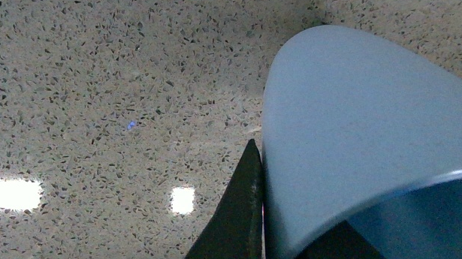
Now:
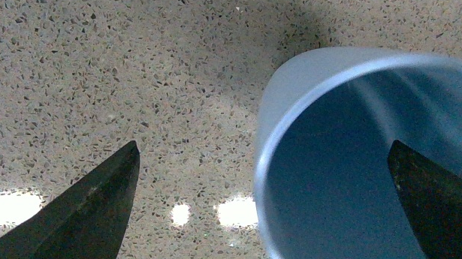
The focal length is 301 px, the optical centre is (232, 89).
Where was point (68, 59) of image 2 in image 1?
[92, 10]
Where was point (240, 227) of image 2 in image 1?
hidden
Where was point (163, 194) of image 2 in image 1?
[187, 156]
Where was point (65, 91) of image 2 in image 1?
[88, 44]
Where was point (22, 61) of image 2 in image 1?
[43, 11]
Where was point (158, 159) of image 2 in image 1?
[184, 120]
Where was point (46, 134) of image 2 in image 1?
[68, 89]
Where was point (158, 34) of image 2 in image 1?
out of view
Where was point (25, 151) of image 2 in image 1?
[45, 107]
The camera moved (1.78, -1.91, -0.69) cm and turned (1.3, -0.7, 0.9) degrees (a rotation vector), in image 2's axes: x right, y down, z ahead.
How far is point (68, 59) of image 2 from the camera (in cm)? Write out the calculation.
Match in image 1: (92, 10)
Lens distortion: small
With the camera's turn undone = (92, 10) rotated by (-1.3, 0.7, -0.9) degrees = (96, 20)
Shift in y = 20 - 59 = -39 px
Pixels from centre = 20 - 89 = -69 px
Depth = (focal length × move down - pixels from centre × move ahead) / shift = (301 × (-1.91) - (-69) × (-0.69)) / (-39) = (-574.91 - 47.61) / (-39) = -622.52 / (-39) = 16.0 cm
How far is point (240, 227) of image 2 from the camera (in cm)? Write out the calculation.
Match in image 1: hidden, so can't triangulate
Depth ≈ 18.5 cm
